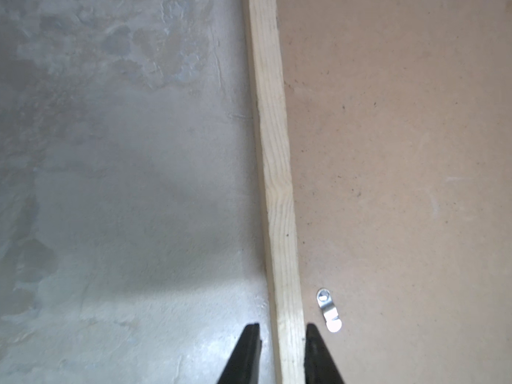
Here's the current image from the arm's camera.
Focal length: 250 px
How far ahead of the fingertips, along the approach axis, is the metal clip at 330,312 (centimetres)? 4.4 centimetres.
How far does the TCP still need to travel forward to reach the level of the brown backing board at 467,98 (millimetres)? It's 117 millimetres.
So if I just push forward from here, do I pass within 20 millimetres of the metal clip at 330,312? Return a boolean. False
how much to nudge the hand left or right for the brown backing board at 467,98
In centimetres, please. Approximately 13.0 centimetres right.
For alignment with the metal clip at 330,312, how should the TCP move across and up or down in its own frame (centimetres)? Shift 3.1 centimetres right and 3.9 centimetres down.
